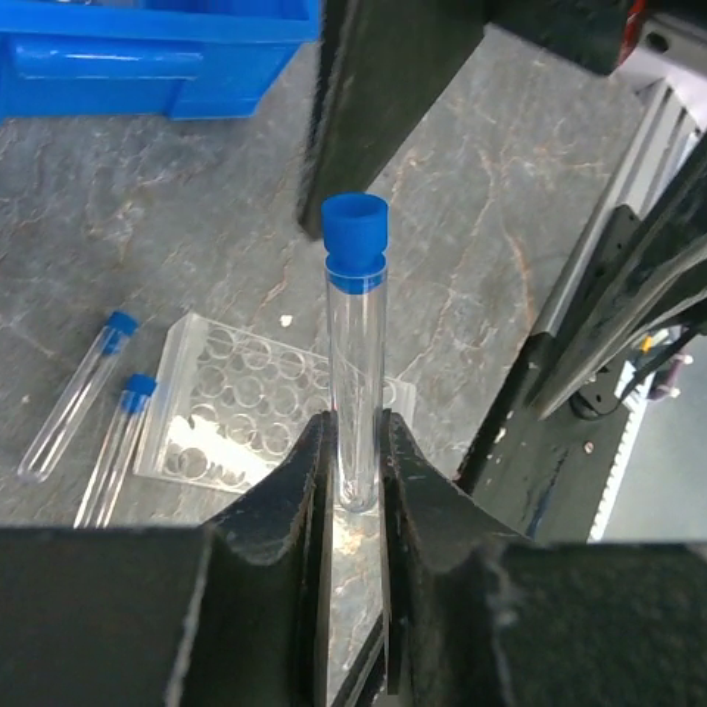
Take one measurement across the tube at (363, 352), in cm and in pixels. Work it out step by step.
Actual size ≈ 1.1 cm
Edges: (330, 352), (383, 352)
Size in the image = 383 - 330 = 53 px
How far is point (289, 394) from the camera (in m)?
0.321
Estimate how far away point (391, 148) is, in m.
0.153
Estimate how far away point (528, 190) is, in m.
0.469
